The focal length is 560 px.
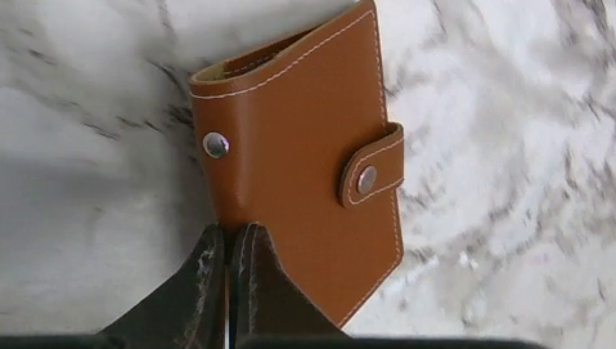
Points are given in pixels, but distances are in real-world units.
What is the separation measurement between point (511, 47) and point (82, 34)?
0.564 ft

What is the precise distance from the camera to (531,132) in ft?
0.861

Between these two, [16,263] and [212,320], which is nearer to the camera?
[212,320]

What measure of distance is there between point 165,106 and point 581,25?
0.199 metres

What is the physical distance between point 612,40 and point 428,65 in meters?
0.123

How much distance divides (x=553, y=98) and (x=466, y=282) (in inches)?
3.73

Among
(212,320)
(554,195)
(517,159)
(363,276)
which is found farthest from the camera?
(554,195)

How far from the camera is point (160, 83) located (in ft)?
0.502

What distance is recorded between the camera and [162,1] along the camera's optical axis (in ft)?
0.479

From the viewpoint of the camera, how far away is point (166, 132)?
6.25 inches

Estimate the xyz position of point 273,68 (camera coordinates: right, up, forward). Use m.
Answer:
(-0.009, 0.026, 0.139)

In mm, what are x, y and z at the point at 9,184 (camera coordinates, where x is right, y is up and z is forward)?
(-77, -3, 138)

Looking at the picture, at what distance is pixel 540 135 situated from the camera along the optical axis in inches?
10.55

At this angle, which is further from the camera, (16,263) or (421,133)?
(421,133)

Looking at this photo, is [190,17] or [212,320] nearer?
[212,320]

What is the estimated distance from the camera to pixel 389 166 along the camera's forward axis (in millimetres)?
190

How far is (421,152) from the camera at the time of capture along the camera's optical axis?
0.224m

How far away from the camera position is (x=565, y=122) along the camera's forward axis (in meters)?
0.276

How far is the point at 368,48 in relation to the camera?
0.174m

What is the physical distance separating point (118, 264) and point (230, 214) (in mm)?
46

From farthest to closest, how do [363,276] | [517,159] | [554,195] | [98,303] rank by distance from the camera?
[554,195] > [517,159] > [363,276] > [98,303]

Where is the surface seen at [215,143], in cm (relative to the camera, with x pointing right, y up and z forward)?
(-2.3, 0.8, 13.5)
